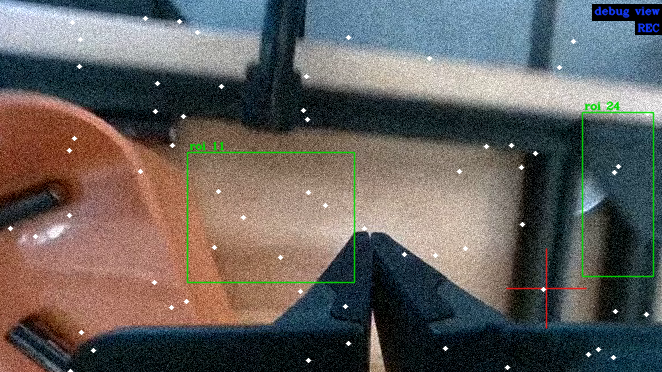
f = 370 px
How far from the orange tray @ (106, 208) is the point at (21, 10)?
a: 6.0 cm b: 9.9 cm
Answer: b
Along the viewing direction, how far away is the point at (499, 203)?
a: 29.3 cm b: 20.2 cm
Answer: b
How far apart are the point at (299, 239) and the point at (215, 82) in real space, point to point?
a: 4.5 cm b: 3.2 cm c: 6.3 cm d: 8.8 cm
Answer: d
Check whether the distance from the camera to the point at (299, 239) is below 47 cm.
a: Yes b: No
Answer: a
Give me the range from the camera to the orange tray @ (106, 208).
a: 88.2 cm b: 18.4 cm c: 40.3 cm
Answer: b
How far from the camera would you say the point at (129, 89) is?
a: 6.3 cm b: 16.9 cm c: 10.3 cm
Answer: b
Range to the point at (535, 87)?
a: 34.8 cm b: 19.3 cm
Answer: b
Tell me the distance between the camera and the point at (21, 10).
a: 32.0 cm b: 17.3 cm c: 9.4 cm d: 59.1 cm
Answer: b
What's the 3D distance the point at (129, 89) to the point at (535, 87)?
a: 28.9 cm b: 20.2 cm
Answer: b
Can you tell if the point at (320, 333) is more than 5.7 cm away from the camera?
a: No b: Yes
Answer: a
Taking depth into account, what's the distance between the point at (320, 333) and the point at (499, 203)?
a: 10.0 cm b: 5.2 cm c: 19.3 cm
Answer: c
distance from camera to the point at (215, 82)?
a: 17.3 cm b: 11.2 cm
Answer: a
